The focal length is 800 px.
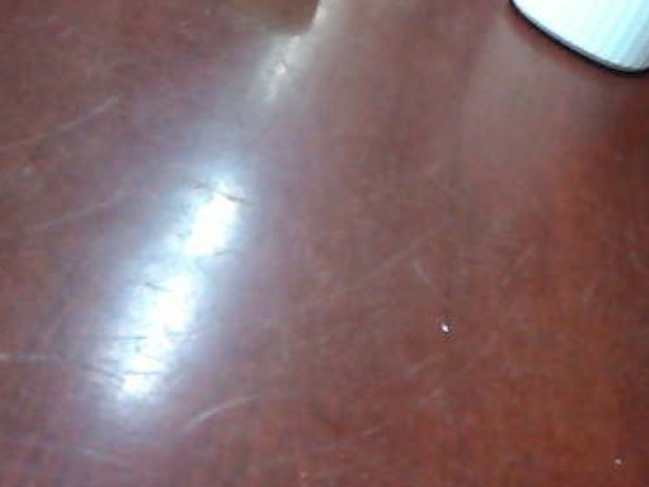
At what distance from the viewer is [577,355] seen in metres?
0.243

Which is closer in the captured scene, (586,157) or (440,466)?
(440,466)

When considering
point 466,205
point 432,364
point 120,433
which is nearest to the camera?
point 120,433

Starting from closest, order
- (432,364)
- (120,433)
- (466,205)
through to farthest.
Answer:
1. (120,433)
2. (432,364)
3. (466,205)

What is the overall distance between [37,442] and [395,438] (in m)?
0.084

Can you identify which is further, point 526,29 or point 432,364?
point 526,29

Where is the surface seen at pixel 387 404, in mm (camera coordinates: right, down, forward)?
(17, 43, 213)

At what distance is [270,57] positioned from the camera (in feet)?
1.022

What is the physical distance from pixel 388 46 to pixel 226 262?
150 millimetres

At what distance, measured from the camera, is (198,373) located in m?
0.206

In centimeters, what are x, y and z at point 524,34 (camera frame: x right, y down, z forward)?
(9.8, -10.2, 38.4)

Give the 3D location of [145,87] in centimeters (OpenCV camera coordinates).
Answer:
(-6.0, -5.3, 28.0)

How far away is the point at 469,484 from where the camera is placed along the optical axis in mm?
202

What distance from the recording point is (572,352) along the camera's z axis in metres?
0.244

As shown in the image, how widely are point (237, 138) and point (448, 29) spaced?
143mm

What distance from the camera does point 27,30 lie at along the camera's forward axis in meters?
0.284

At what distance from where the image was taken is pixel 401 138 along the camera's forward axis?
29.8cm

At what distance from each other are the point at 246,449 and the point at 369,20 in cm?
21.9

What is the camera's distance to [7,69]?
268 millimetres

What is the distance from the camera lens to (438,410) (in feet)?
0.707

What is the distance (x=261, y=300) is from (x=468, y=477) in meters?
0.074

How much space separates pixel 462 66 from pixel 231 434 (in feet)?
0.696
